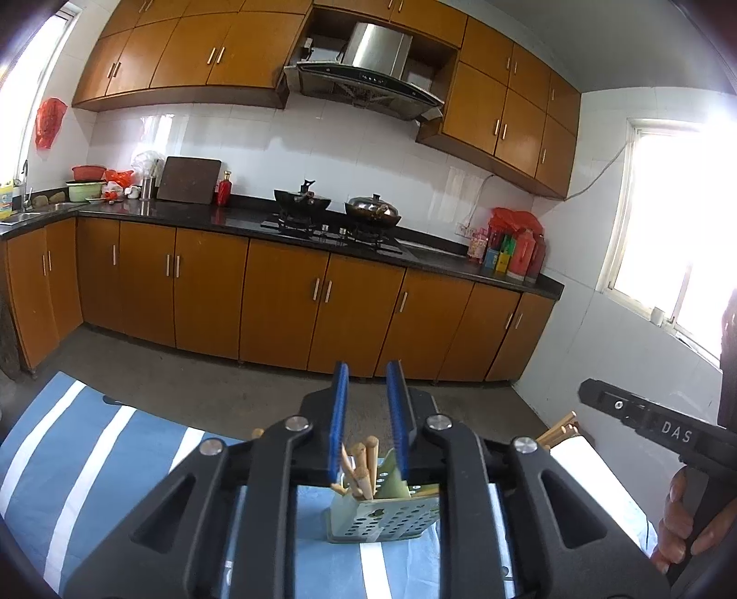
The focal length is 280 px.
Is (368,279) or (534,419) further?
(534,419)

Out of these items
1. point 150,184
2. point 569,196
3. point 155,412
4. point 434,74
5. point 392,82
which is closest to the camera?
point 155,412

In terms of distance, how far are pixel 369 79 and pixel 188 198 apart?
1.234 meters

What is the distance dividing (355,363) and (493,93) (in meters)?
1.789

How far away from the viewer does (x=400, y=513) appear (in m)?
0.224

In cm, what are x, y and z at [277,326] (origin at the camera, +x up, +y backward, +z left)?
(-12.7, -133.0, 43.7)

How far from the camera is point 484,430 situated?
137.1 cm

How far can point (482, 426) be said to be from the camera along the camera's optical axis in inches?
55.20

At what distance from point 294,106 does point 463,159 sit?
3.830 ft

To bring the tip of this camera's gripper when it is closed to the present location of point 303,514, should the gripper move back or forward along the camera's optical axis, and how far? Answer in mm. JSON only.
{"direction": "forward", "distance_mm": 145}

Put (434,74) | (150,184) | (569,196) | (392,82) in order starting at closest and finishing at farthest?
(392,82)
(150,184)
(434,74)
(569,196)

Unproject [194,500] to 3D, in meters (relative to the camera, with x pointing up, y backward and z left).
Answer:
(-0.052, -0.049, 0.045)

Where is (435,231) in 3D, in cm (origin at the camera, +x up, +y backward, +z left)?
(47.9, -186.6, -46.5)

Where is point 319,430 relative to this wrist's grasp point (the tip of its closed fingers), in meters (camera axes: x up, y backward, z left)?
(-0.007, 0.046, 0.015)

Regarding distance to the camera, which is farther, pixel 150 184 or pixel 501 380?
pixel 501 380

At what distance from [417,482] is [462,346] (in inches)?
63.88

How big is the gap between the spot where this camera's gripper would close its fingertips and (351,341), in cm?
132.2

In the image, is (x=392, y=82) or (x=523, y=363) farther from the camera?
(x=523, y=363)

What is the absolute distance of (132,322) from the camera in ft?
3.756

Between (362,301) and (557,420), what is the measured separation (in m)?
1.475

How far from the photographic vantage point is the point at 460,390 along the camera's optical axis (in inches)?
67.02

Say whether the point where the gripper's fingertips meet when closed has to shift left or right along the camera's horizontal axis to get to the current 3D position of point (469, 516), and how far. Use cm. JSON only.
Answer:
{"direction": "right", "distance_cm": 2.4}

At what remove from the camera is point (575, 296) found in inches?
57.98

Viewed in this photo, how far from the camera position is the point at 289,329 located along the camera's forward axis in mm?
1348

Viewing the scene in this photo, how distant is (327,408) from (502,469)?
0.206 feet

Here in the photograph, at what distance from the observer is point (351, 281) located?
131.0 cm

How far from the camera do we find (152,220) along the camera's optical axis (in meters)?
0.997
